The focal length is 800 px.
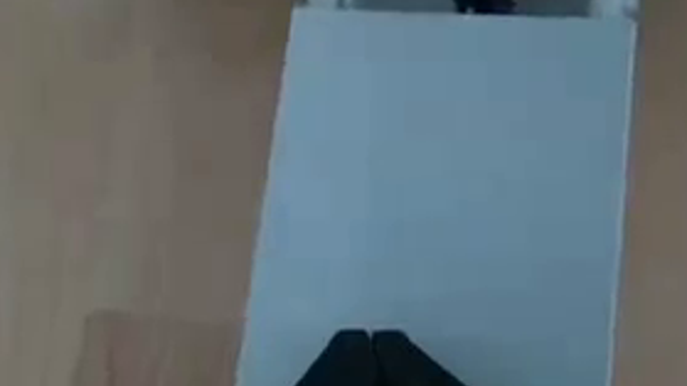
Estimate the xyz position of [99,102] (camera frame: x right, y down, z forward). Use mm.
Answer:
(-49, -18, 158)

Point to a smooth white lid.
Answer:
(451, 205)

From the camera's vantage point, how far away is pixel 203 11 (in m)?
0.158

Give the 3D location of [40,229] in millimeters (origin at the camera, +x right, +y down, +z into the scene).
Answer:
(-60, 7, 155)

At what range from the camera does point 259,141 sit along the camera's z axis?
151 mm

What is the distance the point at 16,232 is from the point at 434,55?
92 millimetres

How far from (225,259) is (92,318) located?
0.094 feet

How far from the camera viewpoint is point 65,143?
0.517 feet

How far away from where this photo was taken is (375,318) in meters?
0.109

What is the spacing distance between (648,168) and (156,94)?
0.299 ft

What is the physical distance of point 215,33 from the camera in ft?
0.514

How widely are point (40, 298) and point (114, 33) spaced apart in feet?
0.180

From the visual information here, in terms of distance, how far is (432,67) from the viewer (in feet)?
0.386

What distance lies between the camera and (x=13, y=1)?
166 mm

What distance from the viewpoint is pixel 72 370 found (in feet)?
0.489
